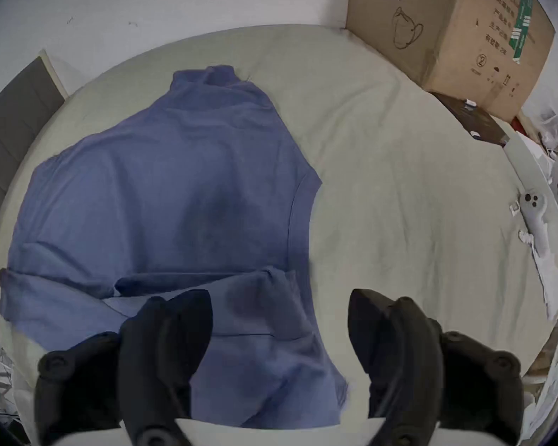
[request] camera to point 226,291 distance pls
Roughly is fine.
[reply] about 15 centimetres
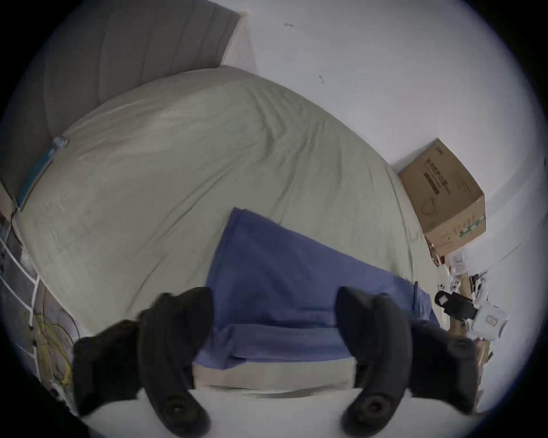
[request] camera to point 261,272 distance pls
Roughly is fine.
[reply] about 18 centimetres
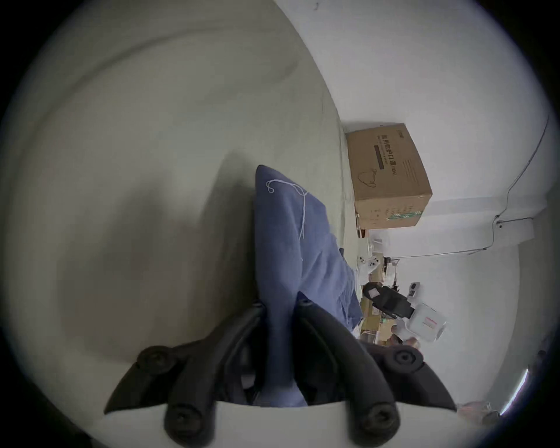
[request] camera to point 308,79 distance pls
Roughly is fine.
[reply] about 33 centimetres
